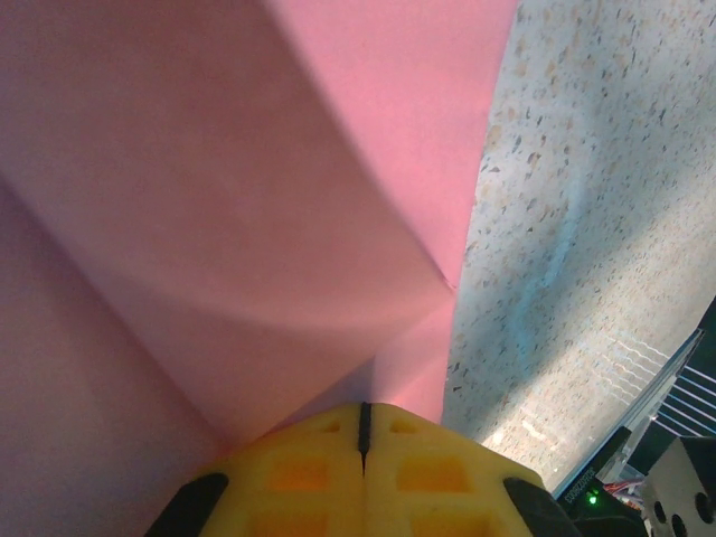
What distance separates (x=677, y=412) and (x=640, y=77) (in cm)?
67.5

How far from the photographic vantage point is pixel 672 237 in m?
0.22

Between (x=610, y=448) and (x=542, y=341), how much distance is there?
13.84 inches

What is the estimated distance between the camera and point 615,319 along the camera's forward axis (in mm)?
214

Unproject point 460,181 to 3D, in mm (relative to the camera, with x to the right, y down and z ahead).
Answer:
(19, -16, 81)

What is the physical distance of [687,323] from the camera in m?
0.42

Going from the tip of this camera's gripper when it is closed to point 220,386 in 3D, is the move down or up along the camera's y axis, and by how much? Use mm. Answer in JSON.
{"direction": "up", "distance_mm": 16}

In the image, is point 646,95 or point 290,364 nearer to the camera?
point 290,364

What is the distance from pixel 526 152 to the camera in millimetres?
92

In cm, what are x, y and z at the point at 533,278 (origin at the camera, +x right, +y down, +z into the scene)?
(5.0, 0.3, 12.3)

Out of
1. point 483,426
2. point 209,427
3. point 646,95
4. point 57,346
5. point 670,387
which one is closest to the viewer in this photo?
point 57,346

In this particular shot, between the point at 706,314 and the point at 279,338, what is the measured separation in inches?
26.22

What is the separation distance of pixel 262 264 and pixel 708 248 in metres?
0.36

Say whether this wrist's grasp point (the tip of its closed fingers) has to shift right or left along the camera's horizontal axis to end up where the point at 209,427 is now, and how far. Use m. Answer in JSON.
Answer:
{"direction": "left", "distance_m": 0.024}

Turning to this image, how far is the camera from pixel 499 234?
10.0 cm

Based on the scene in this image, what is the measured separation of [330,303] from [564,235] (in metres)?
0.08

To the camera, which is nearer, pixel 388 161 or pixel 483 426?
pixel 388 161

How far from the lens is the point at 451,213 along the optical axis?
83 millimetres

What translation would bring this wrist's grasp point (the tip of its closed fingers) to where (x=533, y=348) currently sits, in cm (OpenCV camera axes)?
(6.0, -0.6, 5.8)

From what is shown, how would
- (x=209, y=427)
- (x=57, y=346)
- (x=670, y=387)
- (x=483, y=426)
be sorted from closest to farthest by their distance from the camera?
(x=57, y=346), (x=209, y=427), (x=483, y=426), (x=670, y=387)

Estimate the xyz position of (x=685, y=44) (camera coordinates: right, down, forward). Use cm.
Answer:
(9.1, -6.3, 12.1)

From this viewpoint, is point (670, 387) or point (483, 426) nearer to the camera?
point (483, 426)

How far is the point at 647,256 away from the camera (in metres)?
0.20

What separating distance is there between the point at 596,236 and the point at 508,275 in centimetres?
5.2

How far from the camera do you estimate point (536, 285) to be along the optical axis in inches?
5.02

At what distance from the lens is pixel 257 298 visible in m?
0.06

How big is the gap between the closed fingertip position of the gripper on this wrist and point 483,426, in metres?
0.08
